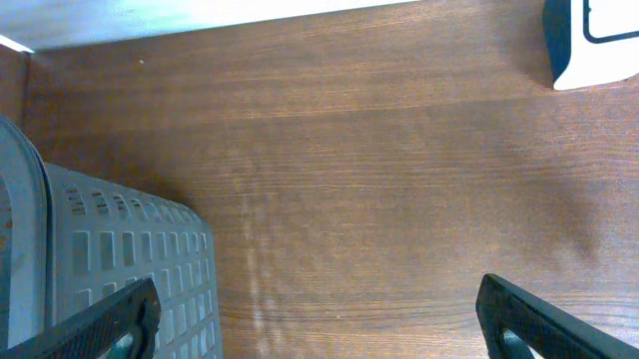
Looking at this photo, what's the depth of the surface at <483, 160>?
About 16 in
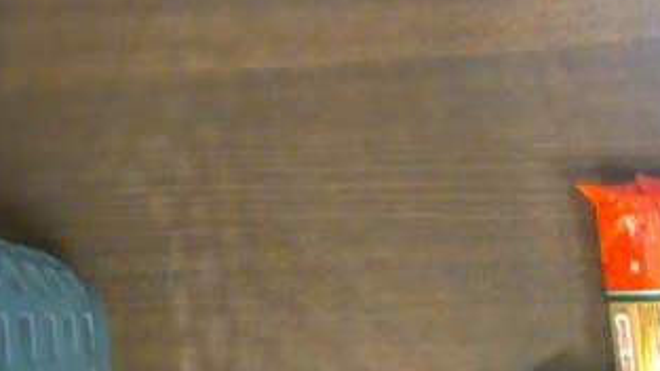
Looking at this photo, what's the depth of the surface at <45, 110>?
About 19 in
